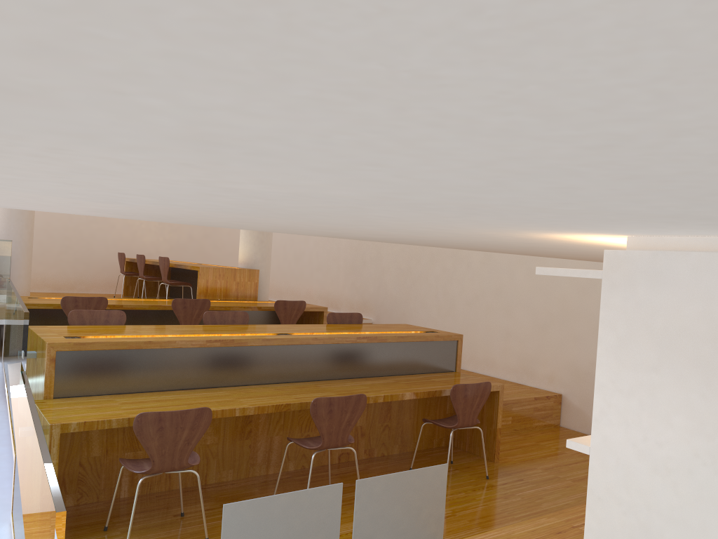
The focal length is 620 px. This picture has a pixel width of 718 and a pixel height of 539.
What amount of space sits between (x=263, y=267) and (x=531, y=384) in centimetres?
368

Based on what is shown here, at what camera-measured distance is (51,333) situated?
3744mm

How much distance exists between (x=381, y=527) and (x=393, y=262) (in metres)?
6.08

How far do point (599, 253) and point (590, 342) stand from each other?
13.6 ft

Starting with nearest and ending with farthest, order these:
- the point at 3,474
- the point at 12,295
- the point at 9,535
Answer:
the point at 9,535
the point at 3,474
the point at 12,295

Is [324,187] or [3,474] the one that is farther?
[3,474]

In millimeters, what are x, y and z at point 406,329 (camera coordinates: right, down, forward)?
(408, 517, 5358)

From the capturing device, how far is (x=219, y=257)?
11.2m

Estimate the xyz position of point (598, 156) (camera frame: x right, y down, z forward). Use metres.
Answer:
(0.16, -0.08, 0.41)

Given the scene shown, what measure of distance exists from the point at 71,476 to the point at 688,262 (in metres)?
3.46

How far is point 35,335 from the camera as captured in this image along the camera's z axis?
373cm

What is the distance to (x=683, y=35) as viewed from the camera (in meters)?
0.20

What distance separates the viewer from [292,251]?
34.7 feet

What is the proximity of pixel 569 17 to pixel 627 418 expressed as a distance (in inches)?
41.4

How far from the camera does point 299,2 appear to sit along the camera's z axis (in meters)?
0.20

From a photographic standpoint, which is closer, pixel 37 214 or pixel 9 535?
pixel 9 535

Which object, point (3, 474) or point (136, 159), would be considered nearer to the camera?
point (136, 159)

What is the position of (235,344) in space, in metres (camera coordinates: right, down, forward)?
(-0.80, 0.49, 4.05)

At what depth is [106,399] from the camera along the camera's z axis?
349 cm

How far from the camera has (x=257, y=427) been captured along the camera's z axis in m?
4.13

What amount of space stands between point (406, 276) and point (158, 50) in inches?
310

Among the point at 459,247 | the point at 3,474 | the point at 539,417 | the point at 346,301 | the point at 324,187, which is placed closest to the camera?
the point at 324,187

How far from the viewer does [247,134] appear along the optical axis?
42 cm
